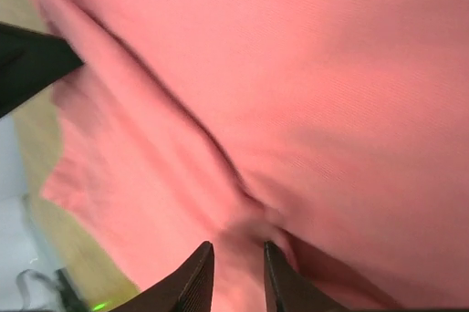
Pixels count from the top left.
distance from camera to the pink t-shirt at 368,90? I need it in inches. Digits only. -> 3.9
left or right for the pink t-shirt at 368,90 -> right
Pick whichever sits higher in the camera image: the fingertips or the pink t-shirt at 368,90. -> the pink t-shirt at 368,90
